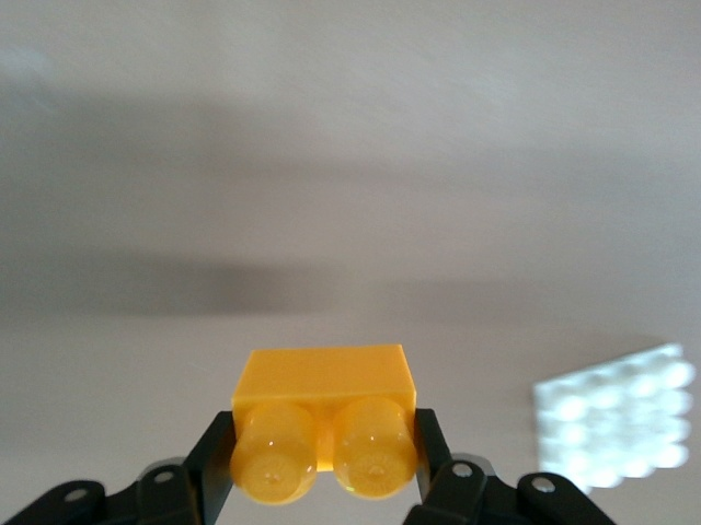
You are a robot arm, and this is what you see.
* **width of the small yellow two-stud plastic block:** 61 millimeters
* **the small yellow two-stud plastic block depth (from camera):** 143 millimeters
